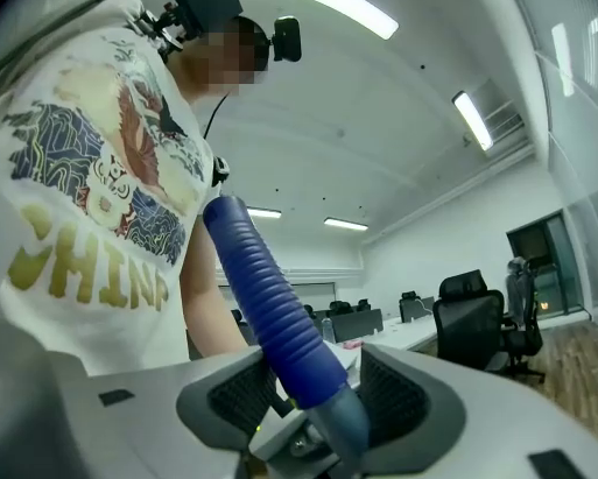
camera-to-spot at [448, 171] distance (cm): 324
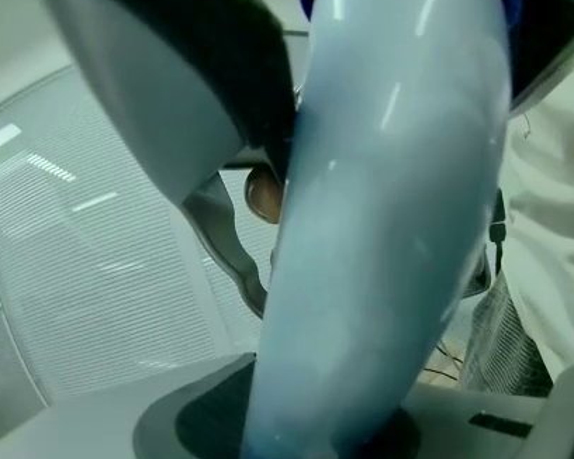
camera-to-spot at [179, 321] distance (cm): 95
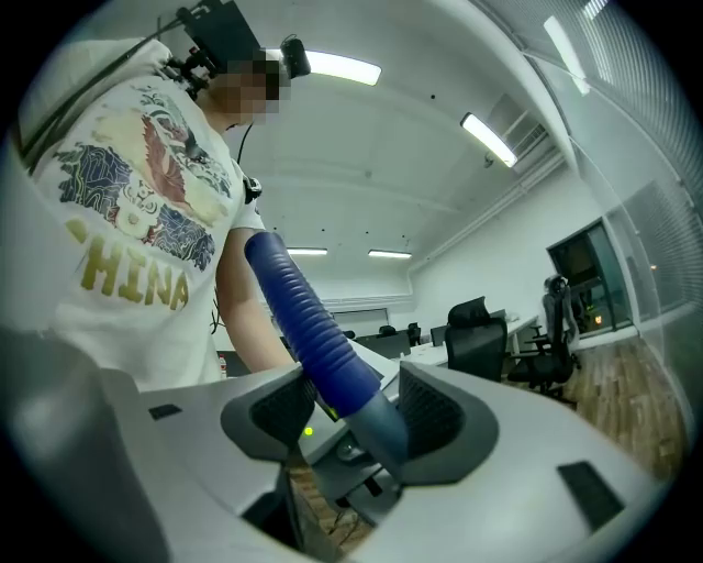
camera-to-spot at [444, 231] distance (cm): 438
